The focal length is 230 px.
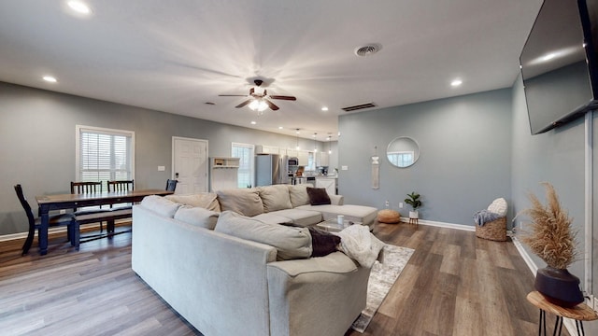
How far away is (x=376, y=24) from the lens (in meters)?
2.26

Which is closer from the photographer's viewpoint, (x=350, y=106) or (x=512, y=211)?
(x=512, y=211)

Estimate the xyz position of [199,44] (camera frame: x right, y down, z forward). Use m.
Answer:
(-1.12, -1.40, 2.61)

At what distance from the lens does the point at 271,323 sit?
122 centimetres

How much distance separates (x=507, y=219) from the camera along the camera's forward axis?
410 centimetres

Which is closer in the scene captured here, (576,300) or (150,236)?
(576,300)

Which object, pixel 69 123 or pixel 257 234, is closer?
pixel 257 234

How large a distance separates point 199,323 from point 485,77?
4.87 meters

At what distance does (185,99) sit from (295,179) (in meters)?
4.84

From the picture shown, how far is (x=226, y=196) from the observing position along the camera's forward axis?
341 centimetres

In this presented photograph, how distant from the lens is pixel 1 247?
347 cm

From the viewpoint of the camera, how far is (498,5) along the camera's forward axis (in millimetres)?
2029

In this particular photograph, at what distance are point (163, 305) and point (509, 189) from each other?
5.49 m

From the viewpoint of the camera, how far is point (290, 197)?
438 cm

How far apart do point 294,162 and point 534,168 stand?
6.85m

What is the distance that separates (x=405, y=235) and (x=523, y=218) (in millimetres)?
1601

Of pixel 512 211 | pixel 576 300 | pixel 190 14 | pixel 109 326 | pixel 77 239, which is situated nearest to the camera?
pixel 576 300

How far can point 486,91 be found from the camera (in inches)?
169

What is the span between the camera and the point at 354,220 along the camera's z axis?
3.63 metres

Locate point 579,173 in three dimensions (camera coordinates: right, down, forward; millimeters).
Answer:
(2044, 37, 1685)

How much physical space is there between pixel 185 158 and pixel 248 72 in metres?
3.80

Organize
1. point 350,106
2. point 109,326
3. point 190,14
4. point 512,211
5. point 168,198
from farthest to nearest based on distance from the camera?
point 350,106 > point 512,211 > point 168,198 > point 190,14 > point 109,326

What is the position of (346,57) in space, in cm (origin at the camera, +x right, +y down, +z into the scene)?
(59, -140, 292)
